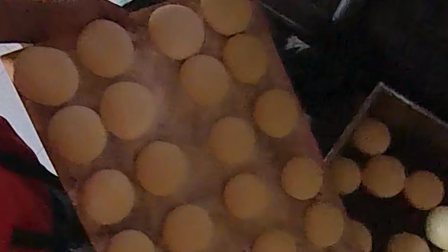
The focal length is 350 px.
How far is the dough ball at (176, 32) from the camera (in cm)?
57.7
